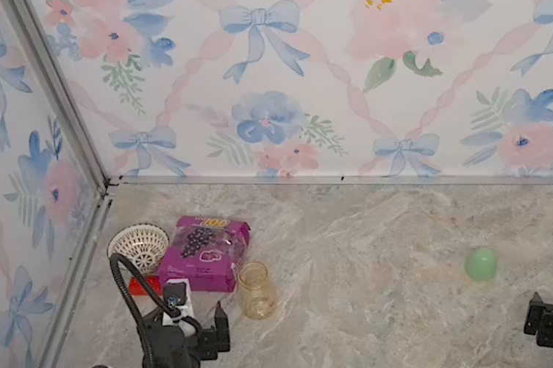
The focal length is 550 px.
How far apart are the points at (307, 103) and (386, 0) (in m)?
0.256
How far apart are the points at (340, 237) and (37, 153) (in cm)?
60.3
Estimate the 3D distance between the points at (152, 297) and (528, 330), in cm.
59.9
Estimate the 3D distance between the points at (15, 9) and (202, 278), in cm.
55.2
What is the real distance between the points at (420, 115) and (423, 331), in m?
0.451
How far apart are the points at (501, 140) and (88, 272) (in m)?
0.907
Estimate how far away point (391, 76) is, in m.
1.078
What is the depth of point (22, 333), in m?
0.969
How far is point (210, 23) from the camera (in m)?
0.984
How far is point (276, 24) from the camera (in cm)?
99.6
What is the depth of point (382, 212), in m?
1.194
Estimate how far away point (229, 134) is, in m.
1.186
